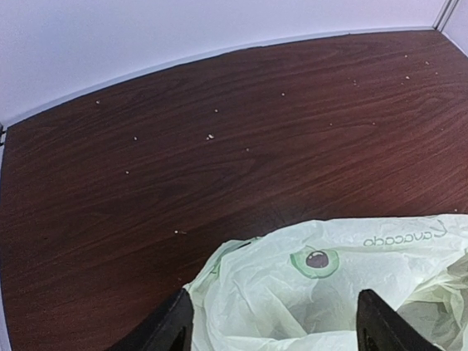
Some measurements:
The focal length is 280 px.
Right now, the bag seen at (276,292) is 16 centimetres from the gripper tips.
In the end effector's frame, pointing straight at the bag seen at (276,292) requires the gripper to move down.
